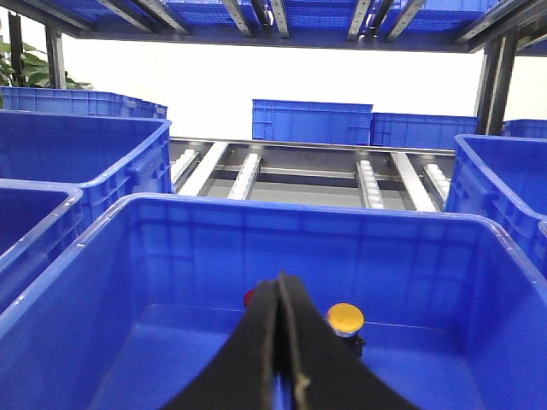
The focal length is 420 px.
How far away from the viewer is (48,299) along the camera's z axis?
0.34 m

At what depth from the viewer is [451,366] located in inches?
18.38

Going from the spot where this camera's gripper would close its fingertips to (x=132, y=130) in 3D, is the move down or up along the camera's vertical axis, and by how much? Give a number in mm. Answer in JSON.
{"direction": "up", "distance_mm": 154}

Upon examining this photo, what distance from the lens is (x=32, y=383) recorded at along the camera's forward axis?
0.32 meters

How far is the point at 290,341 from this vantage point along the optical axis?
0.274 feet

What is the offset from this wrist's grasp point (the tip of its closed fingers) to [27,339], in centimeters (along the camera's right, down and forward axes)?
(-18.6, 7.5, 19.8)

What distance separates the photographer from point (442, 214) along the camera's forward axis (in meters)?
0.46

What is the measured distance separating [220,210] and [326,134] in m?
0.96

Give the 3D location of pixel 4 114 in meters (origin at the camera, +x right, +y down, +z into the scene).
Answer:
(-0.511, -0.155, 0.794)

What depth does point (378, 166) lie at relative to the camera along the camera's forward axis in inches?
41.85

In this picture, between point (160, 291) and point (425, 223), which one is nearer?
point (425, 223)

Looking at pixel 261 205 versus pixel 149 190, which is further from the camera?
pixel 149 190

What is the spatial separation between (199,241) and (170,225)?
39 mm

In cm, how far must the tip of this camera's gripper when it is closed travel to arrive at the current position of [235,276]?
40.9

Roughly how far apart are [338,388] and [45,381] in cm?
35.5

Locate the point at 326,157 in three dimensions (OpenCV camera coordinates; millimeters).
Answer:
(129, -100, 1078)

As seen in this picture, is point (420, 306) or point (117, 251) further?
point (420, 306)

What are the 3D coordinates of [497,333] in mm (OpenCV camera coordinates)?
(213, 133, 408)

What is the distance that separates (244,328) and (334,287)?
43.5cm

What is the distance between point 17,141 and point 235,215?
1.885ft

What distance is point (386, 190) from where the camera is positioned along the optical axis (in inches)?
40.21

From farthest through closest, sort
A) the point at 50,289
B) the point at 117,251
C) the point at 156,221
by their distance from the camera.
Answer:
the point at 156,221 > the point at 117,251 > the point at 50,289

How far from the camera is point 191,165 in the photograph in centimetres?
104.8

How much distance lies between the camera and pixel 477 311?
45.5 cm

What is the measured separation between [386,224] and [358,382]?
0.41m

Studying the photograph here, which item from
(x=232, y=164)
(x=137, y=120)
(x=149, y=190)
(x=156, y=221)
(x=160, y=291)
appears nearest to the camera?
(x=156, y=221)

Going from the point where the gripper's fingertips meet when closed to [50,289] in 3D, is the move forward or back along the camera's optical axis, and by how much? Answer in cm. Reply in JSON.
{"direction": "forward", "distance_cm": 22.7}
